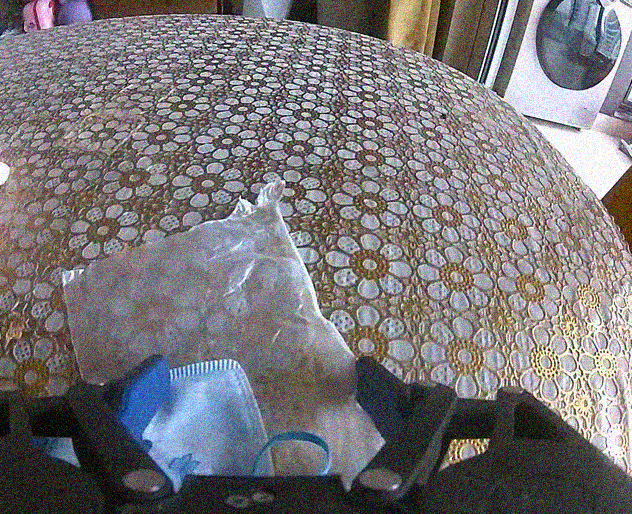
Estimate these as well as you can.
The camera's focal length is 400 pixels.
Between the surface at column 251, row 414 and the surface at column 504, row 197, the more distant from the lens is the surface at column 504, row 197.
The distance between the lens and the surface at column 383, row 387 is 11.1 centimetres.
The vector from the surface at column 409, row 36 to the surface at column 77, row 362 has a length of 143.8 centimetres.
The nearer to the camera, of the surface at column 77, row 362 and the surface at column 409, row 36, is the surface at column 77, row 362.
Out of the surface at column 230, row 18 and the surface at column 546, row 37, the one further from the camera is the surface at column 546, row 37.
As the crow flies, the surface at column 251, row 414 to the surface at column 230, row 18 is 47.1 centimetres.
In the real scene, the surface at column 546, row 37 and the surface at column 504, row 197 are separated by 143.3 centimetres, point to point.
